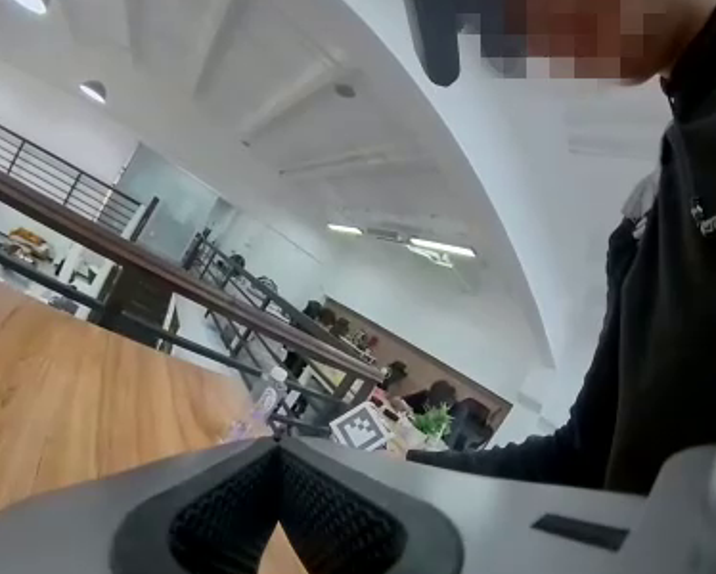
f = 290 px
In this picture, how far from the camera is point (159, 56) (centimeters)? 336.9 cm
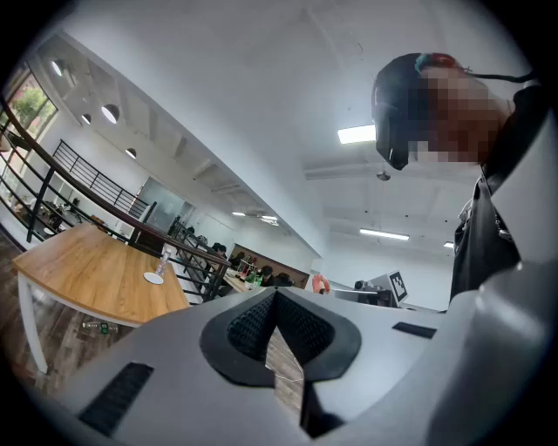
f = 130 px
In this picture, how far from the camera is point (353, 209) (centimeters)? 313.3 cm
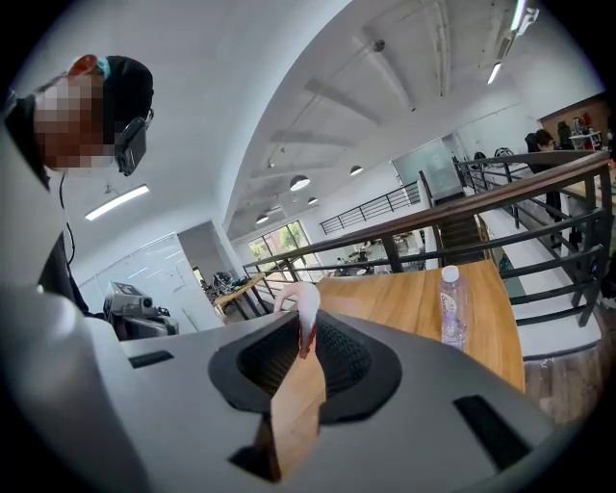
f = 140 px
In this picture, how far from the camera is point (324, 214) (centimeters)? 786.5 cm
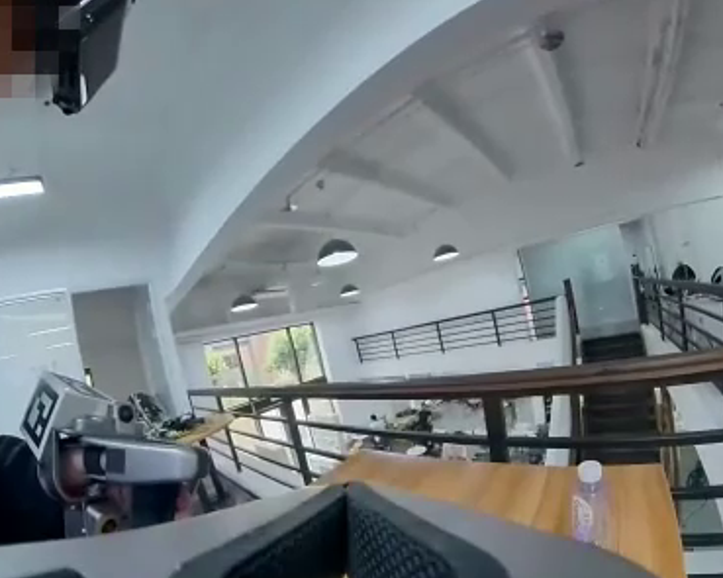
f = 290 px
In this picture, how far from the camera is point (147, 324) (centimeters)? 299.1 cm
